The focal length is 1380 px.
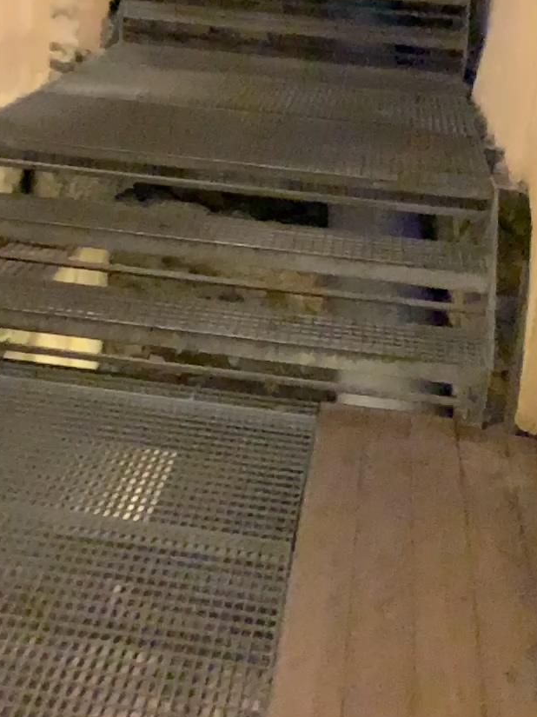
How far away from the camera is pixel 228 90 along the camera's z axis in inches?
189

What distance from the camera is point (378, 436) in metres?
3.49

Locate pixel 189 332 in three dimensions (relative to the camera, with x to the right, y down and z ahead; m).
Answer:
(-0.21, -0.07, 3.69)

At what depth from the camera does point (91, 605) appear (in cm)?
259

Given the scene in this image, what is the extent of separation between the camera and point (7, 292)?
3851 millimetres

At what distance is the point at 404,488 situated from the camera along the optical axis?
3222 millimetres

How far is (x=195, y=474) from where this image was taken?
3176mm

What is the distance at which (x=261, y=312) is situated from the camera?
3.78 meters

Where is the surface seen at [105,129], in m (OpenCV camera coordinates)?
(-0.51, -0.72, 4.30)

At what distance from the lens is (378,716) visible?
7.65 ft

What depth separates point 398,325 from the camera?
3748 mm

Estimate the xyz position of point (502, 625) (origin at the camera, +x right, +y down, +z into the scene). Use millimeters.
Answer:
(444, 506, 2671)
